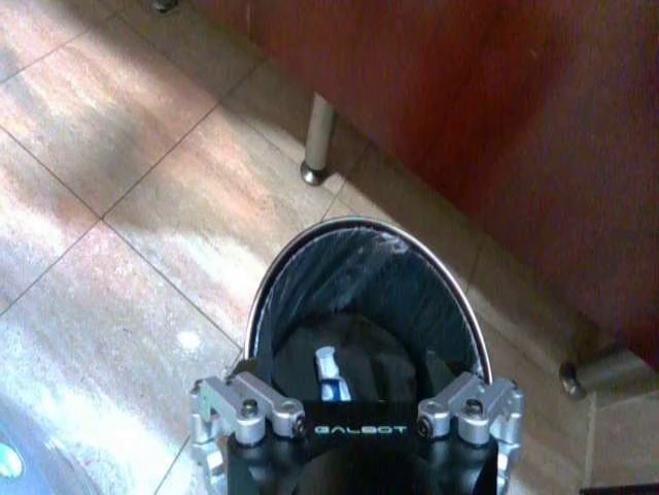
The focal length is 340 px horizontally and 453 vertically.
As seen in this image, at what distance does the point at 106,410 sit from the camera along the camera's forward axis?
47.9cm

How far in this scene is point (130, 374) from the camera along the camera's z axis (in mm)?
502

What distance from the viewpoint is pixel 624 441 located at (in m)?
0.560

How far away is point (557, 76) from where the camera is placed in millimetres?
348

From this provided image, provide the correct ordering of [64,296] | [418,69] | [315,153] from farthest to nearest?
[315,153] > [64,296] > [418,69]

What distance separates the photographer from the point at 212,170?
0.668 meters

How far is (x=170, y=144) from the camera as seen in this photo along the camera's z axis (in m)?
0.669

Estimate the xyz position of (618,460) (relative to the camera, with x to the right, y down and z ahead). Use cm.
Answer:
(47.7, 25.6, 55.3)

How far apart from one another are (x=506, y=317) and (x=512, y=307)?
26 millimetres

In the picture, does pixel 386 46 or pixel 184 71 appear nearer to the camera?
pixel 386 46

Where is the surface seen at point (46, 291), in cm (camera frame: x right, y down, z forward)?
(-44.3, 4.3, 52.1)

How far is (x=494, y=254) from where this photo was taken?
2.431ft

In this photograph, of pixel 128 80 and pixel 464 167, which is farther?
pixel 128 80

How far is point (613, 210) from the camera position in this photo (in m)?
0.388

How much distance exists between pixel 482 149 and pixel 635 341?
0.990ft

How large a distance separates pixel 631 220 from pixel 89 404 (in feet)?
2.375

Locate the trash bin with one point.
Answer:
(309,259)

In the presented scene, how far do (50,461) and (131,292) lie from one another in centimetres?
19.5
